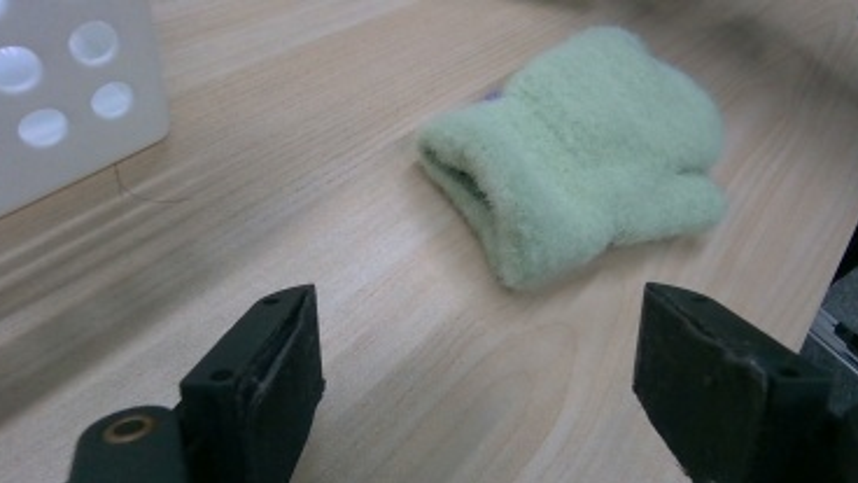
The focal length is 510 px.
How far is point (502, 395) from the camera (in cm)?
13.2
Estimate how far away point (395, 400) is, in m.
0.12
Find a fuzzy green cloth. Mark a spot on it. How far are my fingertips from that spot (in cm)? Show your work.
Where the fingertips would meet: pixel (483, 313), depth ≈ 11.4 cm
Fuzzy green cloth: pixel (570, 164), depth ≈ 15.1 cm
Forward = object depth − fingertip depth = 15.1 − 11.4 = 3.7 cm
Right of the fingertips ≈ 2.9 cm
Down from the fingertips ≈ -4.2 cm
Straight-line distance = √(forward² + right² + down²) = √(3.7² + 2.9² + (-4.2)²) = 6.3 cm
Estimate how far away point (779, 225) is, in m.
0.20
